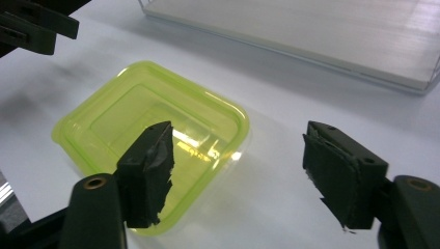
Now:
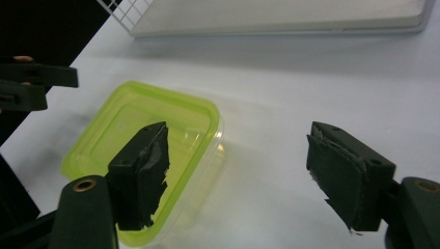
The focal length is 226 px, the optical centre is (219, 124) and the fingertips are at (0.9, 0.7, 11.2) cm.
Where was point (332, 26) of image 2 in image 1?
[352, 68]
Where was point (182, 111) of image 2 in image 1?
[205, 110]
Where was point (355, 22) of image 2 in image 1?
[373, 71]
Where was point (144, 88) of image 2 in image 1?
[165, 74]
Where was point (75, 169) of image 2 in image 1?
[69, 136]
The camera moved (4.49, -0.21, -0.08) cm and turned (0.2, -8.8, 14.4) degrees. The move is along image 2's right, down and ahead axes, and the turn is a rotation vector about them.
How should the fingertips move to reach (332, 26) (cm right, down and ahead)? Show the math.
Same point in image 1: (352, 68)
Lens distortion: small
Without the rotation = (352, 68) rotated by (-0.2, 8.8, -14.4) degrees = (382, 24)
Shift in x = 382 - 332 = 50 px
Pixels from centre = 382 - 219 = 163 px
Depth = (focal length × move right - pixels from centre × move ahead) / shift = (226 × 4.49 - 163 × (-0.08)) / 50 = (1014.74 - (-13.04)) / 50 = 1027.78 / 50 = 20.6 cm
Right of the camera = (x - centre x) × depth / focal length = (332 - 219) × 20.6 / 226 = 10.3 cm
Down from the camera = (y - centre y) × depth / focal length = (26 - 124) × 20.6 / 226 = -8.9 cm
Offset = (right, down, depth) - fingertips = (10.3, -8.9, 20.6) - (0.9, 0.7, 11.2) = (9.4, -9.6, 9.4) cm
Would the fingertips close on that exact spot? no
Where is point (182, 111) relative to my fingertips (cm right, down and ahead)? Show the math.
Same point in image 1: (205, 110)
Lens distortion: small
Without the rotation = (205, 110) rotated by (-0.2, 8.8, -14.4) degrees = (236, 110)
Shift in x = 236 - 182 = 54 px
Pixels from centre = 236 - 219 = 17 px
Depth = (focal length × move right - pixels from centre × move ahead) / shift = (226 × 4.49 - 17 × (-0.08)) / 54 = (1014.74 - (-1.36)) / 54 = 1016.1 / 54 = 18.8 cm
Right of the camera = (x - centre x) × depth / focal length = (182 - 219) × 18.8 / 226 = -3.1 cm
Down from the camera = (y - centre y) × depth / focal length = (111 - 124) × 18.8 / 226 = -1.1 cm
Offset = (right, down, depth) - fingertips = (-3.1, -1.1, 18.8) - (0.9, 0.7, 11.2) = (-4.0, -1.8, 7.6) cm
Would the fingertips close on that exact spot? no
